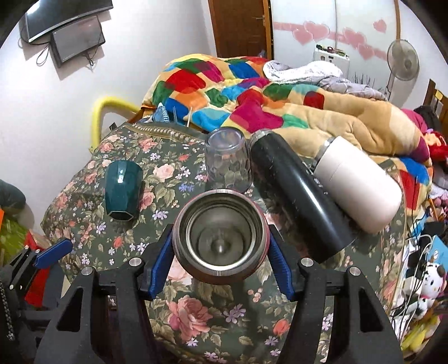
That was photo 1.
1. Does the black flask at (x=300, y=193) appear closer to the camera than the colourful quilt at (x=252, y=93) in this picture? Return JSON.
{"answer": true}
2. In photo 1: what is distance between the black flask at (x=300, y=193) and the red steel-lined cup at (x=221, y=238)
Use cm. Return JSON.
{"answer_cm": 12.5}
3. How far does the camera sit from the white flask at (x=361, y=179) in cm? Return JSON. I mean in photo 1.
{"answer_cm": 15.9}
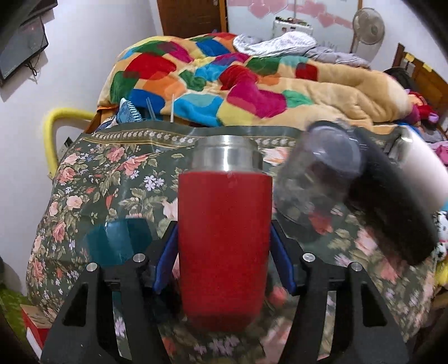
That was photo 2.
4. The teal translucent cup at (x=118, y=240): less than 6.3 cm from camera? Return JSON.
{"answer": false}
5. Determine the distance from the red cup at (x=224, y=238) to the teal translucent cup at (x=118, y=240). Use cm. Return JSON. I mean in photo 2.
{"answer_cm": 8.1}
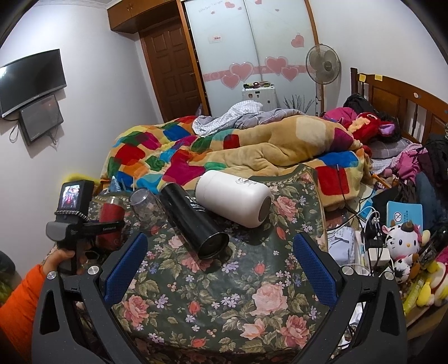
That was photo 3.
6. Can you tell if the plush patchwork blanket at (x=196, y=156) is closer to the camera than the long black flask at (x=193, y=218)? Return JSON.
{"answer": false}
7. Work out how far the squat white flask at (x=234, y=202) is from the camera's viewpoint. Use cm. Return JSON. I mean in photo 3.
{"answer_cm": 29.3}
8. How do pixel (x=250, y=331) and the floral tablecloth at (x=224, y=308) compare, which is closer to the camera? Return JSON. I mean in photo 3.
{"answer": "pixel (x=250, y=331)"}
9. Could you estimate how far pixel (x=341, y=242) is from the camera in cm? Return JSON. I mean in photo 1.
{"answer_cm": 13.8}
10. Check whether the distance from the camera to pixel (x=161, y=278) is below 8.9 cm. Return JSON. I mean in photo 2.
{"answer": true}
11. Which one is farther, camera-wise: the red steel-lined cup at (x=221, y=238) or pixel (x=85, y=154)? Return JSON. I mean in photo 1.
{"answer": "pixel (x=85, y=154)"}
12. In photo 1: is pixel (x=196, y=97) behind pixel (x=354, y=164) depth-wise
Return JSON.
{"answer": true}
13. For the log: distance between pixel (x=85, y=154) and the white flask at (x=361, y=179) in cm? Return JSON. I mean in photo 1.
{"answer_cm": 148.0}
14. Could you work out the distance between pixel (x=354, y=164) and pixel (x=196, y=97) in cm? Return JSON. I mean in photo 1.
{"answer_cm": 59.6}
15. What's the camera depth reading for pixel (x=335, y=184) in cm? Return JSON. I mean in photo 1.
{"answer_cm": 18.7}
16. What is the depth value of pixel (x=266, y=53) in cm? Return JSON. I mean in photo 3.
{"answer_cm": 153.9}
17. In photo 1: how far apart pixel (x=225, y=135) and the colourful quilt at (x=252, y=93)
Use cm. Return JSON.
{"answer_cm": 45.3}
